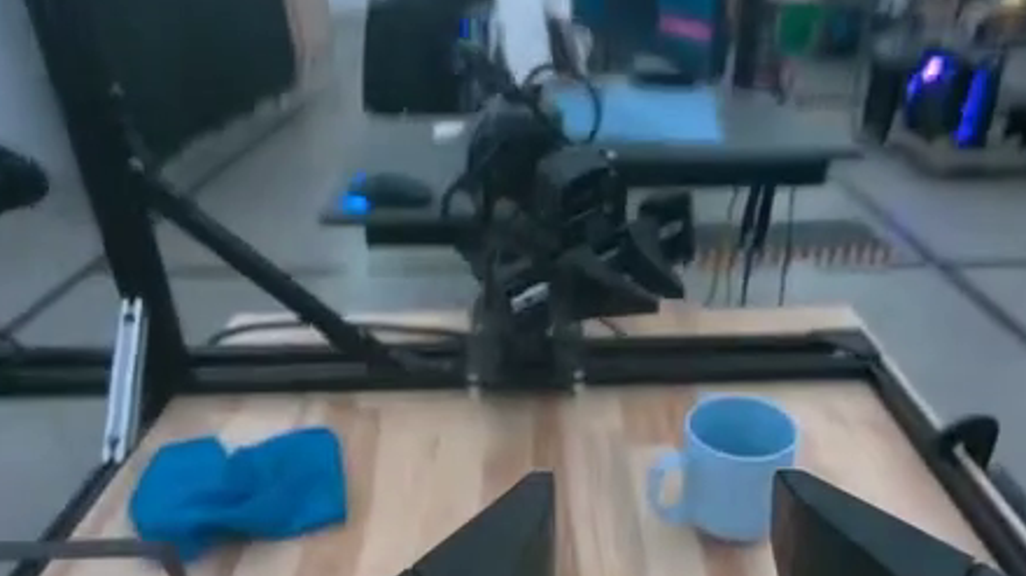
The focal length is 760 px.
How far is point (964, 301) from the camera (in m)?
3.191
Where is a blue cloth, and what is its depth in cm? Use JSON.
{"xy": [246, 486], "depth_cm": 60.0}
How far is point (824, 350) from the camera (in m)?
0.855
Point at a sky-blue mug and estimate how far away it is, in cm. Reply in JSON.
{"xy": [728, 469], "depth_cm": 55.4}
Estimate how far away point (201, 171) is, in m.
4.172
